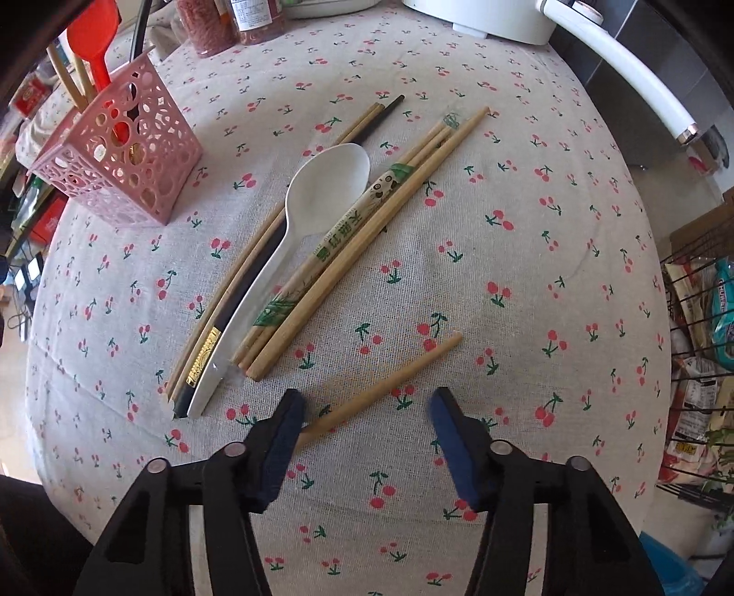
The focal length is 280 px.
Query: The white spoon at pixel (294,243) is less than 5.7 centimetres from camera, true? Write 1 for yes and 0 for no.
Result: 0
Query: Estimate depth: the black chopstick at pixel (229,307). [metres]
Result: Roughly 0.126 metres from the viewpoint.
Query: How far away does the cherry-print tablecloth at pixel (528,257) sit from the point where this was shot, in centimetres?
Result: Somewhere near 13.5 centimetres.
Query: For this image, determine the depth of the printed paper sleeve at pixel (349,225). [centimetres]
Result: 13.1 centimetres, roughly.
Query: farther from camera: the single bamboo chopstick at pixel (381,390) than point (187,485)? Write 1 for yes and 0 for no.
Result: 1
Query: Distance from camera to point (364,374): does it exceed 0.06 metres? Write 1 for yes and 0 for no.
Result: 1
